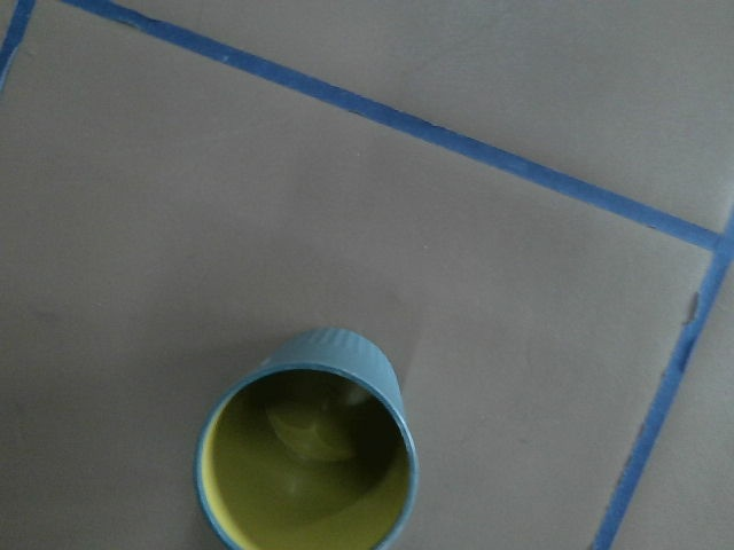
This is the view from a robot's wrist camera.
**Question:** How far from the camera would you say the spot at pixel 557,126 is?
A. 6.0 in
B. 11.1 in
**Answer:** B. 11.1 in

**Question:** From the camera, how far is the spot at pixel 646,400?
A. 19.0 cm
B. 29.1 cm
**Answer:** B. 29.1 cm

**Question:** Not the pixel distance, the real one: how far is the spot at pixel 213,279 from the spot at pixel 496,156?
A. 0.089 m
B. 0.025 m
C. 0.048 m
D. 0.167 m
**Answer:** D. 0.167 m

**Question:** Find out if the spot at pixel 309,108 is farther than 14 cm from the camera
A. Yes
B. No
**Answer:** A. Yes

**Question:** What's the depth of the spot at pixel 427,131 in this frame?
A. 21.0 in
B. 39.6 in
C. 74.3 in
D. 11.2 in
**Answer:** D. 11.2 in

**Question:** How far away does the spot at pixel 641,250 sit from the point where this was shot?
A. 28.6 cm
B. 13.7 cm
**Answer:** A. 28.6 cm

